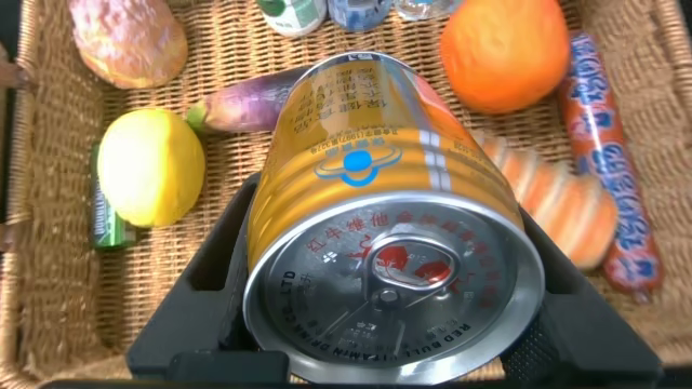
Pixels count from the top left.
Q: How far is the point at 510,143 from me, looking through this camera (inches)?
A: about 9.7 inches
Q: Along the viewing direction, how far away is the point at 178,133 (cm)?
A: about 22.9 centimetres
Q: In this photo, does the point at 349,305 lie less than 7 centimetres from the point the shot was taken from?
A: no
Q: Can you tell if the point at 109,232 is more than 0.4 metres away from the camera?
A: no
